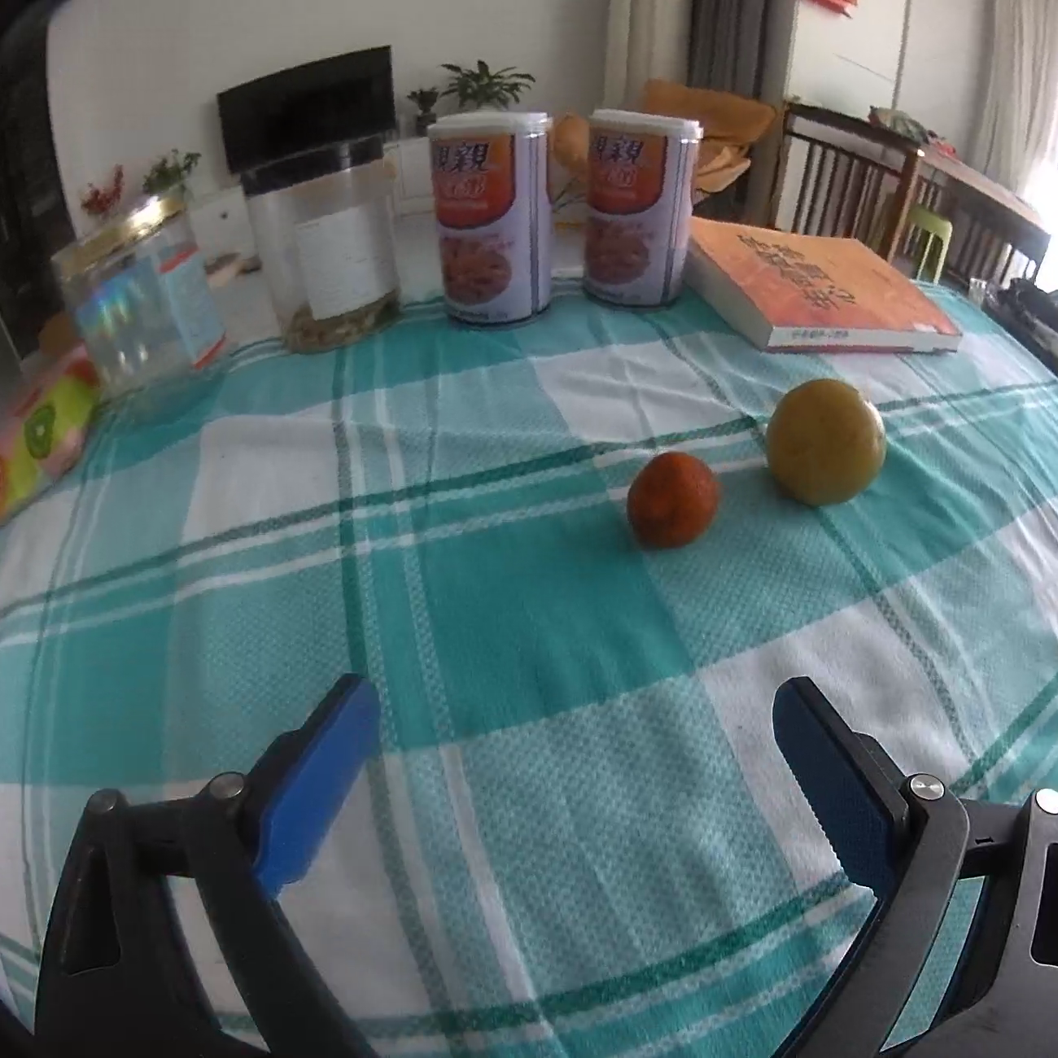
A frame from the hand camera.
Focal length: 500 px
Operator: I'd like to know which is nearer the camera: the small round orange fruit near (676, 490) or the orange book near (789, 291).
Robot: The small round orange fruit
Operator: I'm about to grab the small round orange fruit near (676, 490). How wide is it, in mm?
Robot: Roughly 29 millimetres
Operator: How much distance lies between the small round orange fruit near (676, 490) and the orange book near (789, 291), point to point, in mm?
Robot: Roughly 201 millimetres
